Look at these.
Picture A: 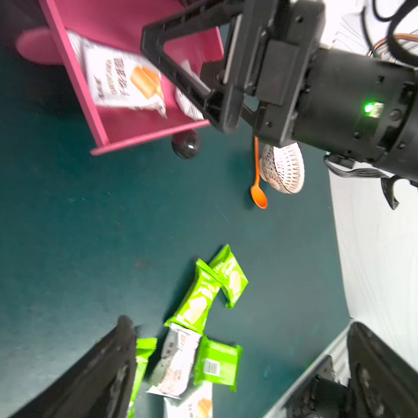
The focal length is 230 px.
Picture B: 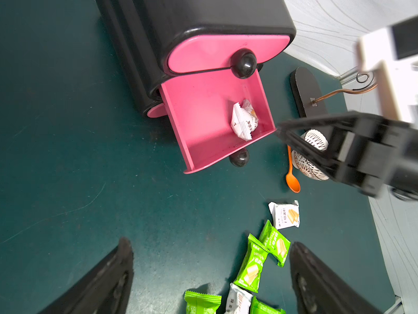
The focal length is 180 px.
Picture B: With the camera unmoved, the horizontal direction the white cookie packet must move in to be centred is left.
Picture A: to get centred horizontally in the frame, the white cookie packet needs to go right.
